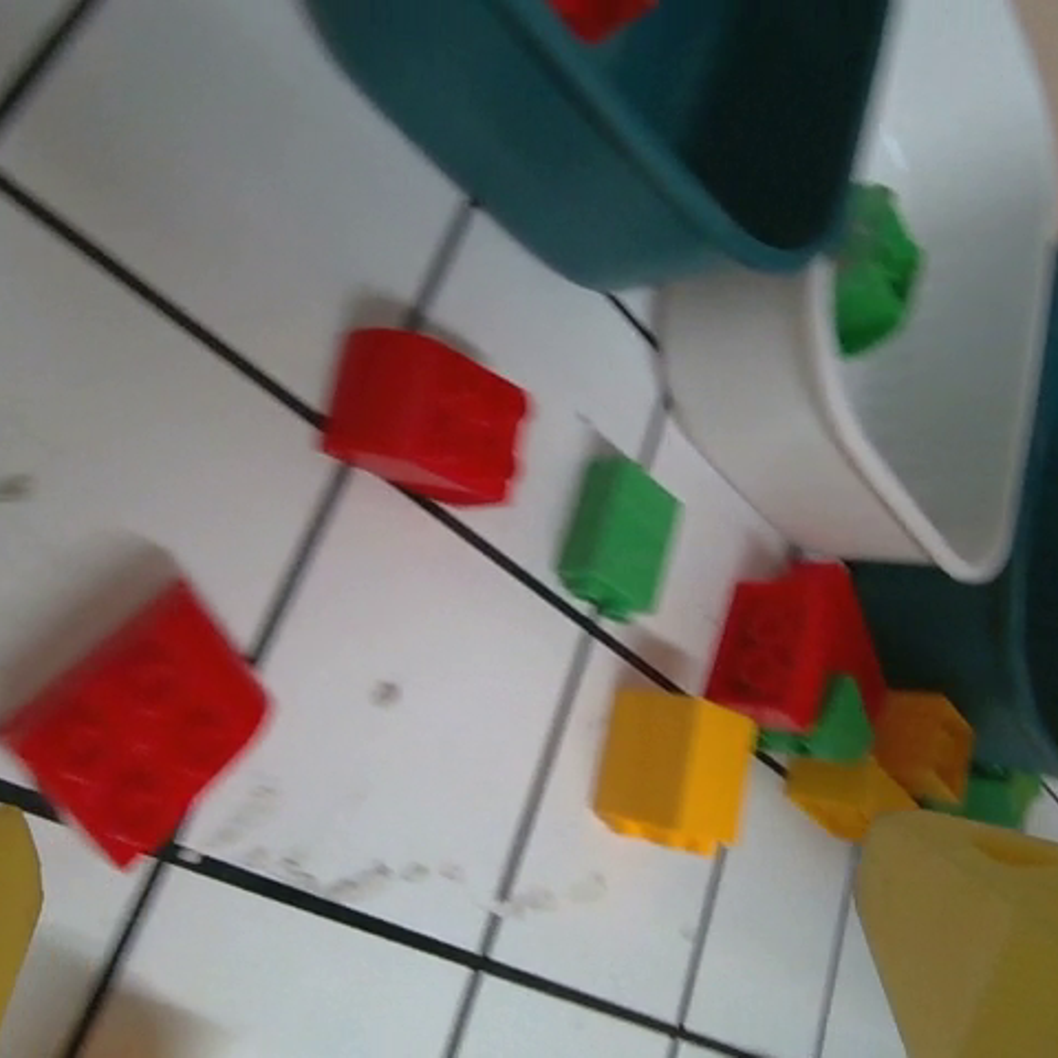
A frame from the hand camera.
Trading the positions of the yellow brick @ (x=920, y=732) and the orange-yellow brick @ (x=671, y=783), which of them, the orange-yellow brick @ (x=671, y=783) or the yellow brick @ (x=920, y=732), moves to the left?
The yellow brick.

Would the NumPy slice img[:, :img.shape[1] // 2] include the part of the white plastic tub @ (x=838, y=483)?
No.

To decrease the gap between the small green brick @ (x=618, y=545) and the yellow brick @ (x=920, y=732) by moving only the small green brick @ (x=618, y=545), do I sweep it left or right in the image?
Right.

